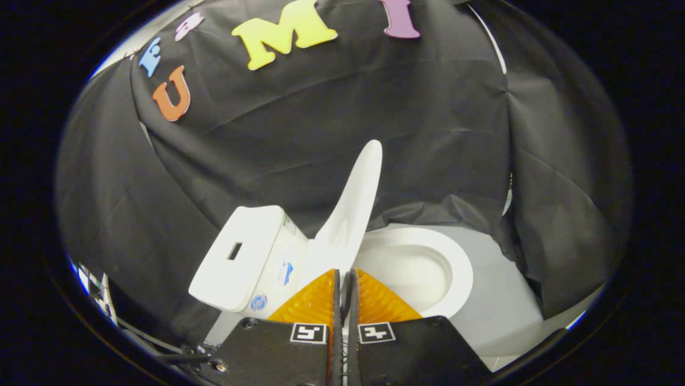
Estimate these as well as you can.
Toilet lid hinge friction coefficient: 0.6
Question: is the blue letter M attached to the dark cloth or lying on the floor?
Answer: The M is yellow, not blue, and it's up on the dark cloth.

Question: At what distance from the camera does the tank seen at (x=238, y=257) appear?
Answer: About 41 cm.

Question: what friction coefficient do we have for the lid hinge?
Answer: 0.6 for the hinge

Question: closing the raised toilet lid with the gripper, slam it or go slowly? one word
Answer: Slowly

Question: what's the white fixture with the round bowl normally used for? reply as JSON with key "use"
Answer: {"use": "disposing of human waste by flushing"}

